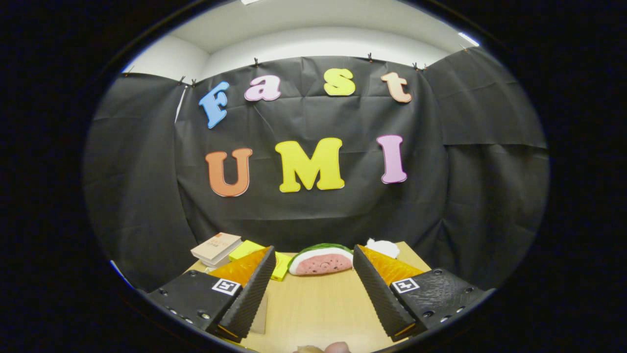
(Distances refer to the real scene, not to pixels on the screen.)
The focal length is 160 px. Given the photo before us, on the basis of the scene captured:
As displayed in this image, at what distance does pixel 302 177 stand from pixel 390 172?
0.502 metres

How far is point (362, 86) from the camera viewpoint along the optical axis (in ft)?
2.669

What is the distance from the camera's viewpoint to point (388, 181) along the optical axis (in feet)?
2.783

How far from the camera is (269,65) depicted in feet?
2.560

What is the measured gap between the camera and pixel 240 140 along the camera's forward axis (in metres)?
0.856

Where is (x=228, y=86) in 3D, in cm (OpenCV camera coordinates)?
(-65.1, -77.7, 80.4)

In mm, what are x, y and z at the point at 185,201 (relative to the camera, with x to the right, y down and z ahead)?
(-947, 176, 814)

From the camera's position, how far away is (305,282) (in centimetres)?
51.6

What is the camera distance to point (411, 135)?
0.826 meters

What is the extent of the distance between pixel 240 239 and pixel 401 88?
4.904 ft

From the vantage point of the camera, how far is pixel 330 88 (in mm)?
813

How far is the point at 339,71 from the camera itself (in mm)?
795

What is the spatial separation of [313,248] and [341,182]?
0.428 meters

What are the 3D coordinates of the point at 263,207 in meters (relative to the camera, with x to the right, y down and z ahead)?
(-0.317, 0.185, 0.865)

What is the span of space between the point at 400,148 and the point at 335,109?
470 mm

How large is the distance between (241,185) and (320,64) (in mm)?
1046

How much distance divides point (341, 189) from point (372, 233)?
14.48 inches

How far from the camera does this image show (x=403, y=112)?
823 millimetres
